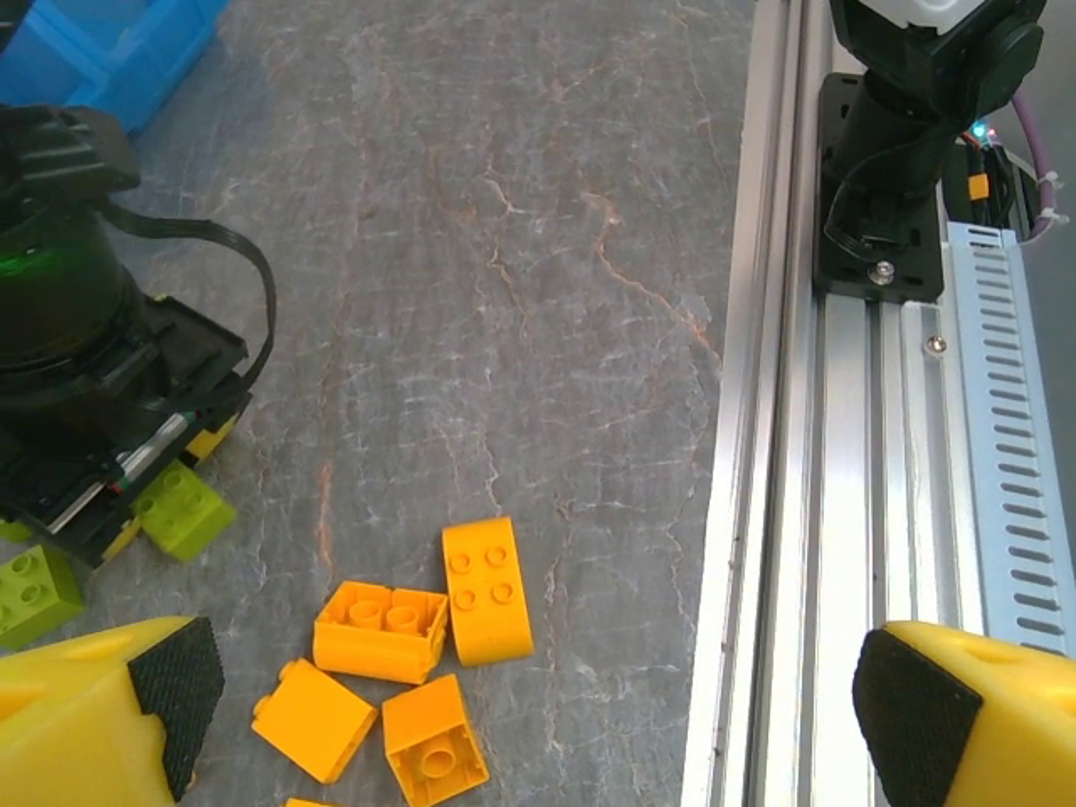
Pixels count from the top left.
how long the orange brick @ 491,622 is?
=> It's about 6.0 centimeters long.
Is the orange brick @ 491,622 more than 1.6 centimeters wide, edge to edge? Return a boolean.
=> true
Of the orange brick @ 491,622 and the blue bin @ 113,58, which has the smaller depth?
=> Going with the orange brick.
